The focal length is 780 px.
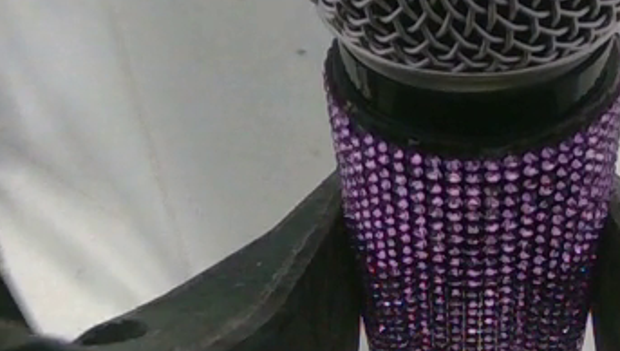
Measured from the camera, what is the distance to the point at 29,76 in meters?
0.190

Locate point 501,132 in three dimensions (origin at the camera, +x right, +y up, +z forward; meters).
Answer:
(0.023, 0.005, 0.090)

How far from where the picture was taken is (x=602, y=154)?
9.6 cm

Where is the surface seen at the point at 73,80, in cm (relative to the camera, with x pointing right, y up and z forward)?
(-5.2, 2.2, 18.8)

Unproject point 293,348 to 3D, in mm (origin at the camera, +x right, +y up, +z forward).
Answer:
(-1, -18, 87)

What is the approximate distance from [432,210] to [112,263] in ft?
0.467

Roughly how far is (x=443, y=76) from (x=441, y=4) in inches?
0.45

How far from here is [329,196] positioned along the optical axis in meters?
0.125

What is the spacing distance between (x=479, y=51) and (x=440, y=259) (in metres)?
0.035

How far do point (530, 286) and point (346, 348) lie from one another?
0.095 feet

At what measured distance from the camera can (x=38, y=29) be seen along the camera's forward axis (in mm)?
182

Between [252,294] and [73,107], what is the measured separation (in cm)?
11.7

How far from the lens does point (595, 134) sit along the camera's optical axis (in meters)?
0.092

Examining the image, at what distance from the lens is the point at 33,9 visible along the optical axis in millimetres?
179

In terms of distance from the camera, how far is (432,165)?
0.093 m

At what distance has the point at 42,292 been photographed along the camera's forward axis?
0.236m

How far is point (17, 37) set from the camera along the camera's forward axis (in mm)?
184
